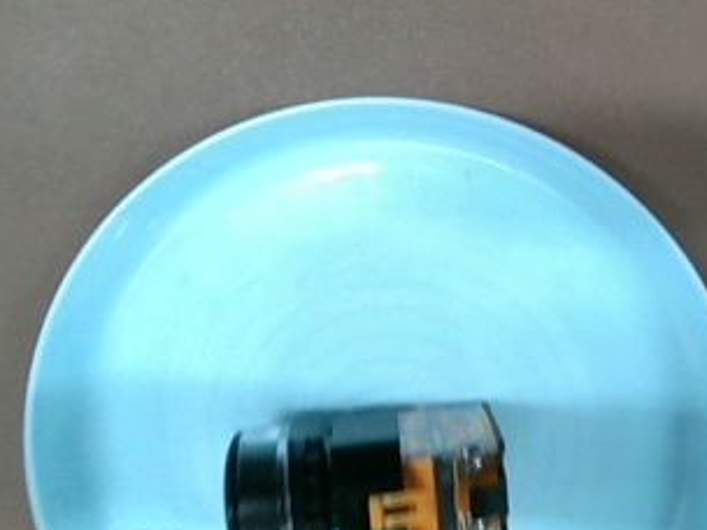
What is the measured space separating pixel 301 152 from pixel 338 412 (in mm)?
70

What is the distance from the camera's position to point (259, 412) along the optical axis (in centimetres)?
25.1

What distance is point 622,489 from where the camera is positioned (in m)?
0.23

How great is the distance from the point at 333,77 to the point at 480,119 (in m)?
0.04

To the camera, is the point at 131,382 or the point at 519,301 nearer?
the point at 519,301

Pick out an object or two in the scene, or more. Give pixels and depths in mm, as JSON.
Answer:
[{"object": "light blue plate", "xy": [84, 317], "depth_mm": 242}, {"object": "orange switch", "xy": [373, 489], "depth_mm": 219}]

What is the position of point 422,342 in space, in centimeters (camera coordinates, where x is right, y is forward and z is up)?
(1.9, 23.9, -2.1)

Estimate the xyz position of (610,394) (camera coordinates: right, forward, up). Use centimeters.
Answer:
(6.8, 23.1, -3.4)

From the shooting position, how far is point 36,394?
242mm

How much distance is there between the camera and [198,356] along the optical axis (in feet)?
0.82

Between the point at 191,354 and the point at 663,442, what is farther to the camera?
the point at 191,354

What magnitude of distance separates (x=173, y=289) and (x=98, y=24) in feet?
0.23

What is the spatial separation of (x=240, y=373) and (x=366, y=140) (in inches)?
2.84

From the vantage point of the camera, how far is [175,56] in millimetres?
243

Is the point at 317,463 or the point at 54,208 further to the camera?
the point at 54,208

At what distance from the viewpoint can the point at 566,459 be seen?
236 millimetres

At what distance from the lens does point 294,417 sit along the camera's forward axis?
249 millimetres

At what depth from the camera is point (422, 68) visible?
0.23m
